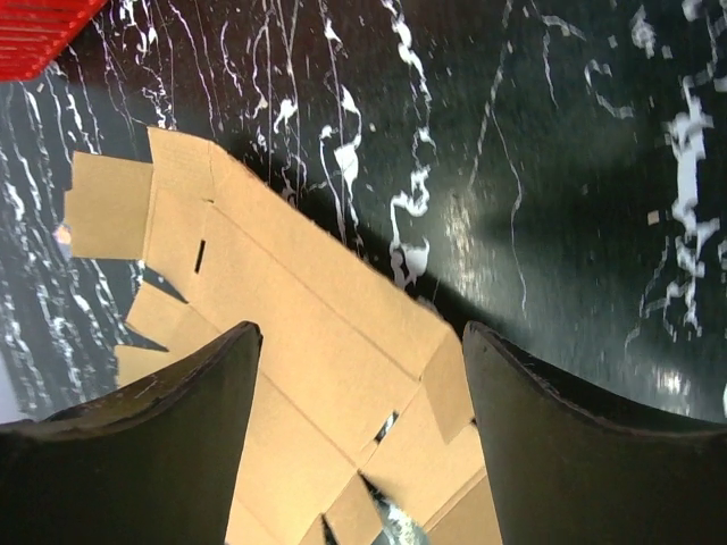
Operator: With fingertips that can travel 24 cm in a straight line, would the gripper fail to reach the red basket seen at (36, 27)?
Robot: Yes
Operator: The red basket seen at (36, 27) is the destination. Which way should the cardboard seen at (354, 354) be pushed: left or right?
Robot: Left
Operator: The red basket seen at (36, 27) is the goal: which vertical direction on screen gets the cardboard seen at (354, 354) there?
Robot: Up
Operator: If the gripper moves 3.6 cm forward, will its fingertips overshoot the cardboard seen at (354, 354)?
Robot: No
